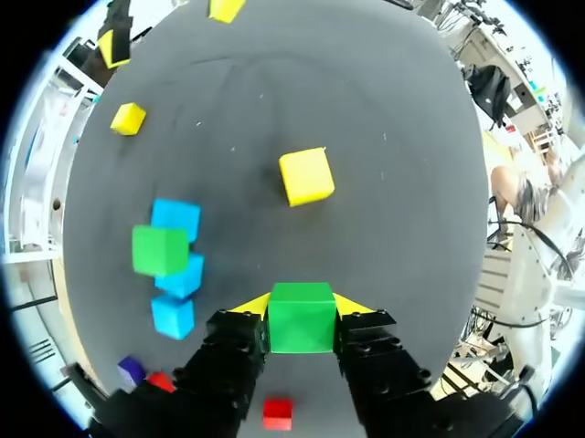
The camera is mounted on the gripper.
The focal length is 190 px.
Along the viewing direction, how far away is point (414, 95) (cm)? Return JSON.
Answer: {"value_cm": 16.1}
Give me the depth of point (236, 107). (Unit: cm) Return JSON.
Answer: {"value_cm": 15.3}
How far is it from point (216, 141) over to point (193, 99) (cm)? Return JSON.
Answer: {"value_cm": 7.3}
Could you tell me how far apart point (459, 228) and point (252, 207) really are (cm)? Return JSON.
Answer: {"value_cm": 21.1}
Tell me how far into the scene point (459, 228) sits, measured from the camera. (Unit: cm) Return JSON.
Answer: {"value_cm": 15.7}
distance camera point (193, 99)
(Unit: cm) Return JSON.
Answer: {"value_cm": 15.1}
